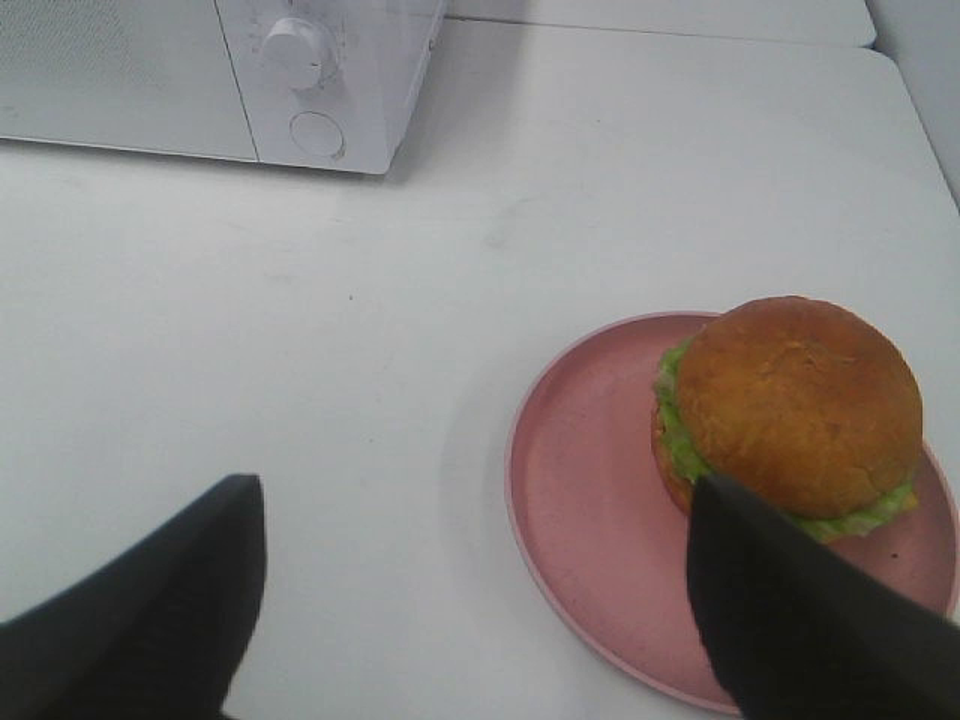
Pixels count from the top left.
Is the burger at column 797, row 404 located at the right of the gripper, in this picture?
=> yes
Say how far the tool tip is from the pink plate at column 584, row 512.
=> Around 25.6 centimetres, I'd say.
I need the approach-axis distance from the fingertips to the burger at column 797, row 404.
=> The burger at column 797, row 404: 16.9 centimetres.
